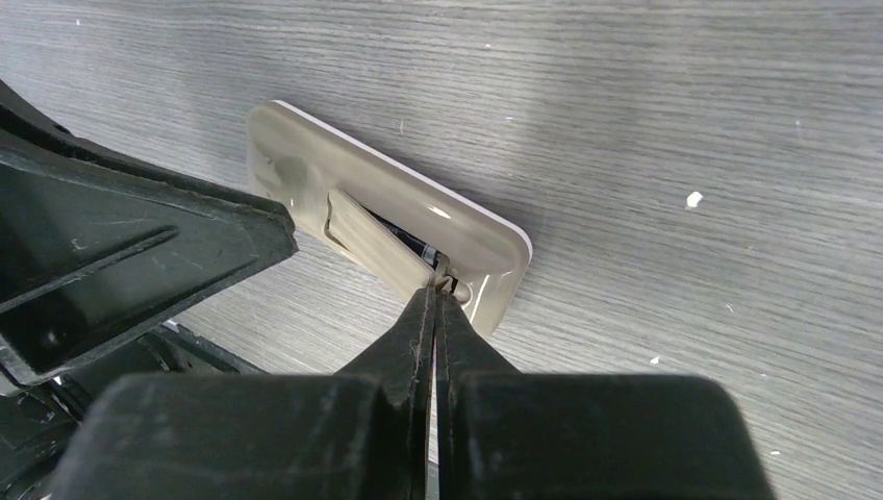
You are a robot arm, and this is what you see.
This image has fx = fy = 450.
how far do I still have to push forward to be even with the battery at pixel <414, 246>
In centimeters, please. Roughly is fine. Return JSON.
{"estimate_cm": 2}

